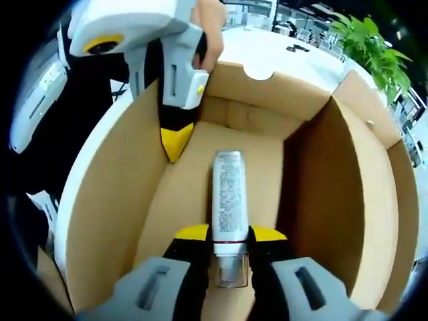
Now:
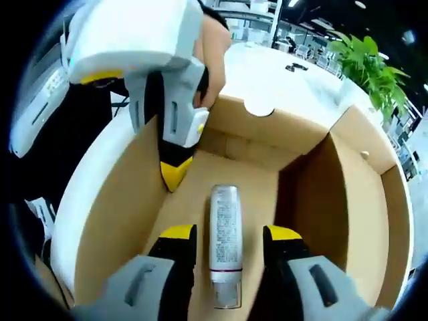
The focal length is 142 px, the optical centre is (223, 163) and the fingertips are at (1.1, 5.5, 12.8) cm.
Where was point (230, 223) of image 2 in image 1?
[233, 188]
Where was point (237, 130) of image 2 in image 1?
[238, 95]
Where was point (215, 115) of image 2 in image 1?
[214, 81]
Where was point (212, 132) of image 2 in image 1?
[214, 100]
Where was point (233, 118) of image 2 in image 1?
[232, 83]
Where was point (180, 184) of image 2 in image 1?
[181, 154]
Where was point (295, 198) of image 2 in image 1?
[301, 168]
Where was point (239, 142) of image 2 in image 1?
[240, 110]
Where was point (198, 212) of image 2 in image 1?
[201, 182]
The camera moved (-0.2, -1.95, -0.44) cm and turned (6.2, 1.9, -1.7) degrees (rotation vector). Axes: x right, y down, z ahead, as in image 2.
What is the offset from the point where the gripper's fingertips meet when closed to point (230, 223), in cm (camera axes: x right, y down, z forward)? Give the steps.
Same point in image 1: (233, 188)
Lens distortion: too large to triangulate
Estimated depth ≈ 11.4 cm
Right of the camera ≈ 0.5 cm
Down from the camera ≈ 5.2 cm
Offset = (right, down, depth) − fingertips = (0.5, 5.2, 11.4) − (1.1, 5.5, 12.8) = (-0.6, -0.3, -1.4) cm
If I closed now, would that point be between the fingertips? yes
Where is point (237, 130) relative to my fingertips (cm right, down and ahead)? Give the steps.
Same point in image 1: (238, 95)
Lens distortion: too large to triangulate
Estimated depth ≈ 14.5 cm
Right of the camera = (x − centre x) × depth / focal length = (237 − 223) × 14.5 / 142 = 1.4 cm
Down from the camera = (y − centre y) × depth / focal length = (130 − 163) × 14.5 / 142 = -3.4 cm
Offset = (right, down, depth) − fingertips = (1.4, -3.4, 14.5) − (1.1, 5.5, 12.8) = (0.3, -8.9, 1.7) cm
If I closed now, would that point be between the fingertips? no
